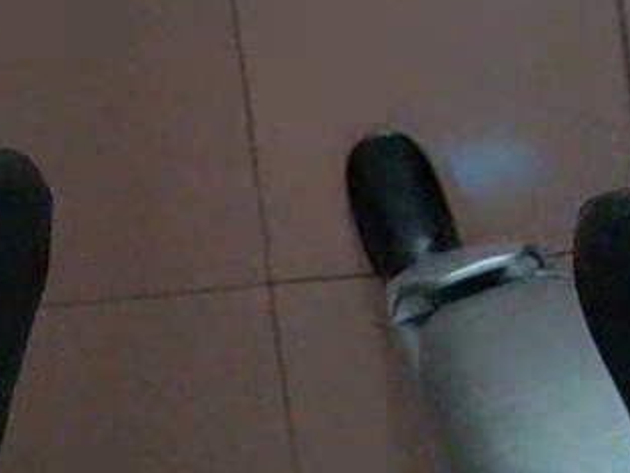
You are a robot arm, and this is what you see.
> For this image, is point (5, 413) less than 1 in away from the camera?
no
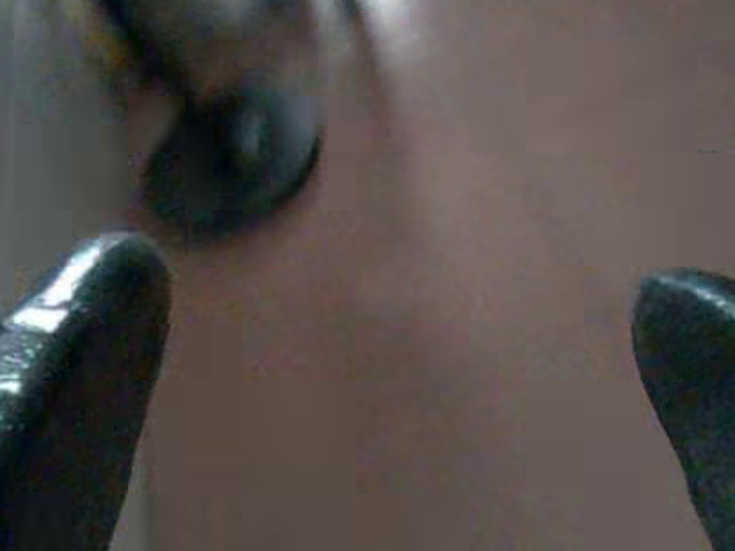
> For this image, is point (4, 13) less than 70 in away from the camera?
yes
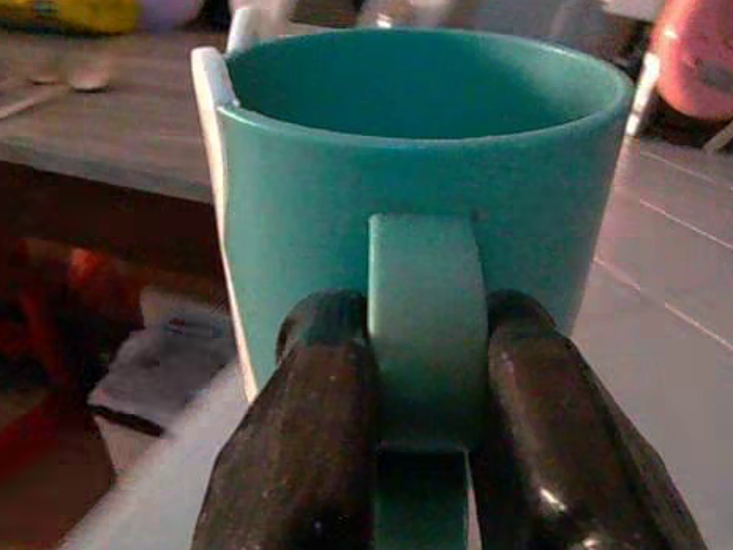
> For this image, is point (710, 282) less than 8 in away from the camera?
no
